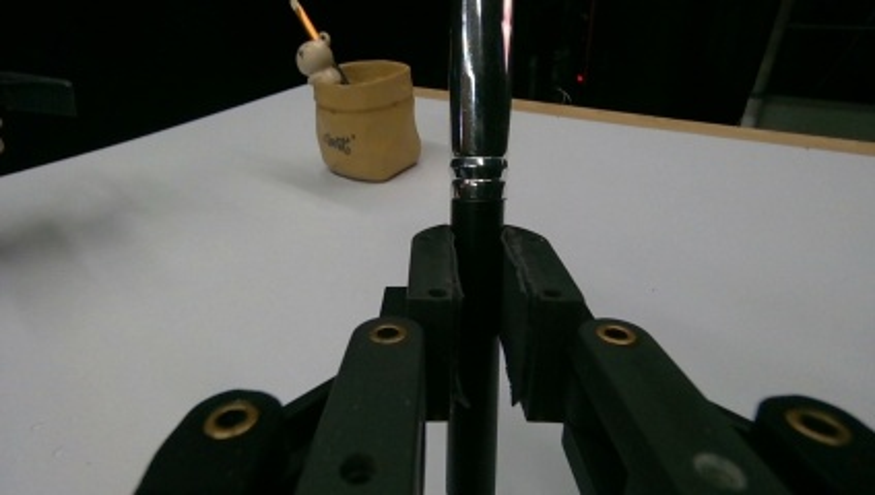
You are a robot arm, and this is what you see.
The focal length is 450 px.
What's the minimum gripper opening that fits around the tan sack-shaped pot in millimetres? 78
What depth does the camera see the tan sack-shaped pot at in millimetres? 327
